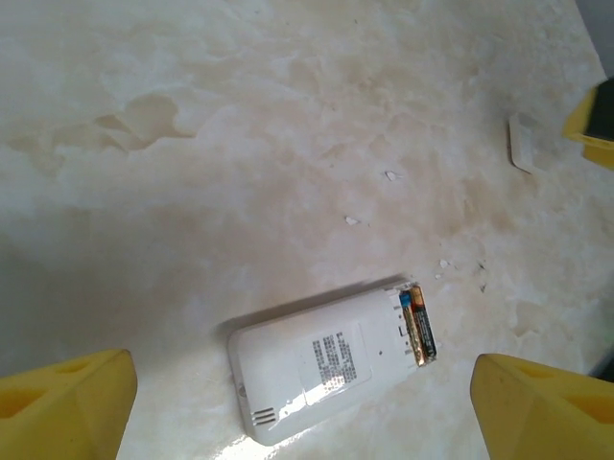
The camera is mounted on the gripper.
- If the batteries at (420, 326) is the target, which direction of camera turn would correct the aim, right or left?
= right
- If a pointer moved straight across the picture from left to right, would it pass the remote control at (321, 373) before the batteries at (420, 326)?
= yes
